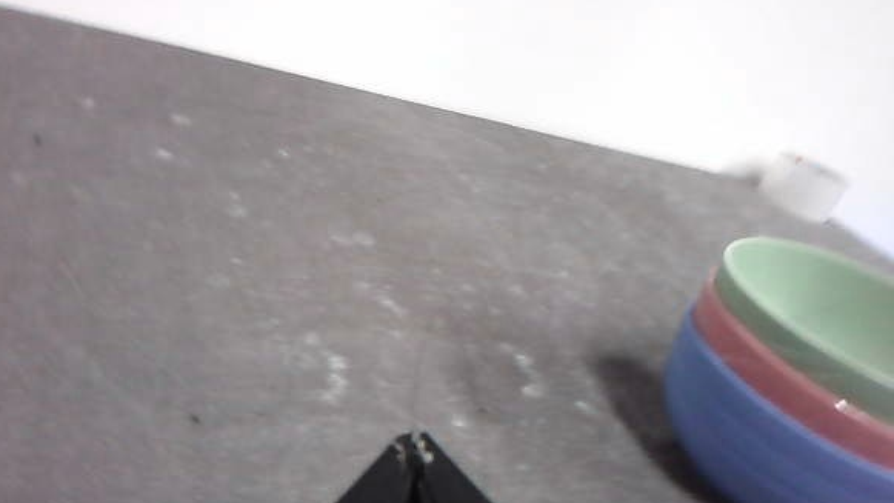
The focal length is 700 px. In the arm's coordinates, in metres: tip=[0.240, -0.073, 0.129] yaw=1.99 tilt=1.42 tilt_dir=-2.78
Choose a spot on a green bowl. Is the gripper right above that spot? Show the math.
Green bowl: at (820, 316)
Where the gripper would land: below the picture
Offset right in the picture ≈ 0.269 m
Offset up in the picture ≈ 0.260 m
Picture right, in the arm's axes = (cos(yaw), sin(yaw)) = (cos(1.99), sin(1.99)) = (-0.407, 0.913)
Picture up, in the arm's axes = (-sin(yaw), cos(yaw)) = (-0.913, -0.407)
Move = offset right × picture right + offset up × picture up = 0.269 × (-0.407, 0.913) + 0.260 × (-0.913, -0.407) = (-0.347, 0.140) m
New position = tip + move = (0.240, -0.073) + (-0.347, 0.140) = (-0.107, 0.067) m
Distance to move = √((-0.347)² + 0.140²) = 0.374 m
Lined up (within 0.02 m)? 0.374 ≥ 0.02, so no
